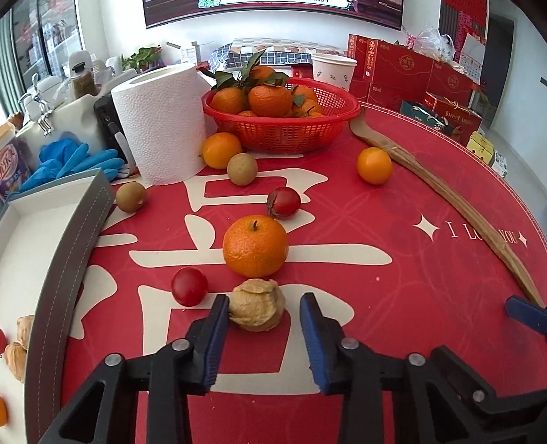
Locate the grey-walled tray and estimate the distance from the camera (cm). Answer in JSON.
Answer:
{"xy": [66, 257], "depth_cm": 11.0}

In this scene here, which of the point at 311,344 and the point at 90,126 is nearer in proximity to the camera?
the point at 311,344

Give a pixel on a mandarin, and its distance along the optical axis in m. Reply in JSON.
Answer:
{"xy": [255, 245], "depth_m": 0.118}

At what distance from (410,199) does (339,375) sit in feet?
0.593

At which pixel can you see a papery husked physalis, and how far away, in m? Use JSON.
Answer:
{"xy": [256, 306], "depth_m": 0.102}

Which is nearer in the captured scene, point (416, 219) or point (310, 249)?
point (310, 249)

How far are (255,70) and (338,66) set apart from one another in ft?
0.488

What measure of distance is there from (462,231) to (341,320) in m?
0.155

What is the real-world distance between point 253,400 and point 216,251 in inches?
3.77

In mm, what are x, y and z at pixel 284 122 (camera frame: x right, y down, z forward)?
(9, -78, 168)

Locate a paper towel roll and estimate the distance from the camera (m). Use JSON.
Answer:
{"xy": [160, 124], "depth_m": 0.156}

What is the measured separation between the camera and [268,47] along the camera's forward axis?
1131mm

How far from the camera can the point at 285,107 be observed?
194 millimetres

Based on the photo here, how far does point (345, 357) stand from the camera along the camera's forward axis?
6.9 centimetres

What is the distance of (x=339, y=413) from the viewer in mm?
83

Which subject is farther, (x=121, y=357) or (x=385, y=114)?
(x=385, y=114)

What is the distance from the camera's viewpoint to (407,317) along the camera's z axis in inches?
4.61

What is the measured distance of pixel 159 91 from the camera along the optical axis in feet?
0.448

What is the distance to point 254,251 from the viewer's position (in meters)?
0.118

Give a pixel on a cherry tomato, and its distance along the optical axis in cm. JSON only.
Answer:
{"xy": [189, 291], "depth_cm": 11.1}

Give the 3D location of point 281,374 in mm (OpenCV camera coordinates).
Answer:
(5, 77, 99)

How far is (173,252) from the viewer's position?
148 millimetres
